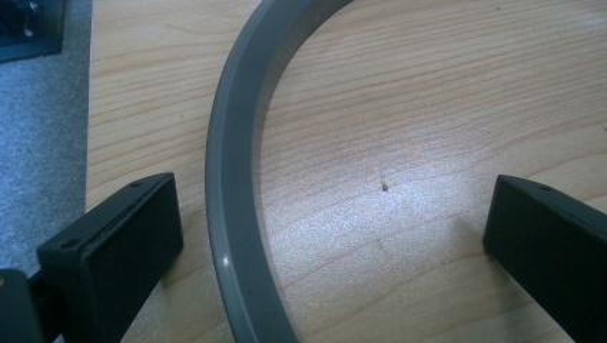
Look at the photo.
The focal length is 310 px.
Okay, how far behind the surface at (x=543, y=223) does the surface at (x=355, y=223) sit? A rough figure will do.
3 centimeters.
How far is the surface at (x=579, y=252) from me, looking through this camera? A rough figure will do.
6 centimeters.
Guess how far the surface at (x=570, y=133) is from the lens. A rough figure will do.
11 centimeters.
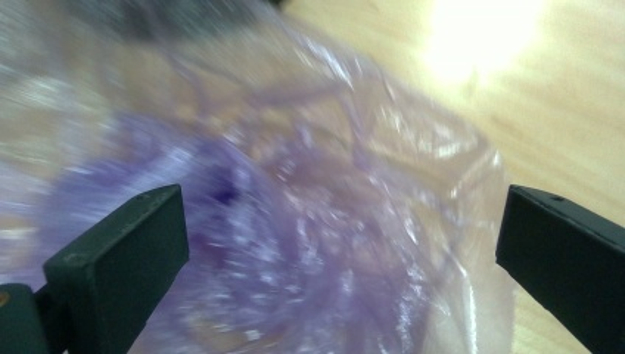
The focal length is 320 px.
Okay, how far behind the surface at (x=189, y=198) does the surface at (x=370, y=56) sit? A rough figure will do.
6 centimeters.
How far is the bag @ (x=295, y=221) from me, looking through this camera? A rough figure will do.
17 centimeters.
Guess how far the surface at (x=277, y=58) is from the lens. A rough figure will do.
22 centimeters.
